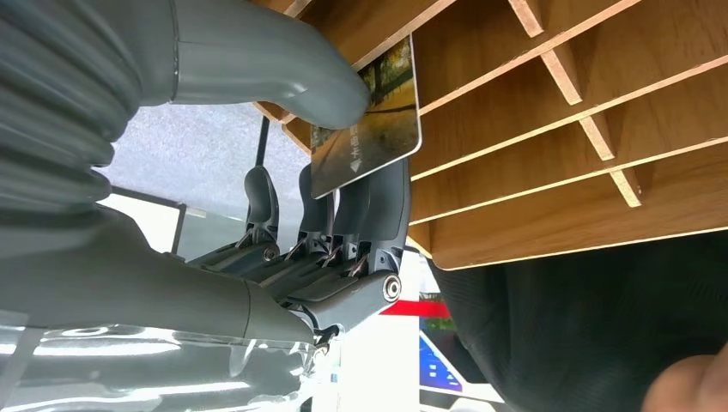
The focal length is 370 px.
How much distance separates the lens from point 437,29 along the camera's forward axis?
12.5 centimetres

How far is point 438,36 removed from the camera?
12.4 cm
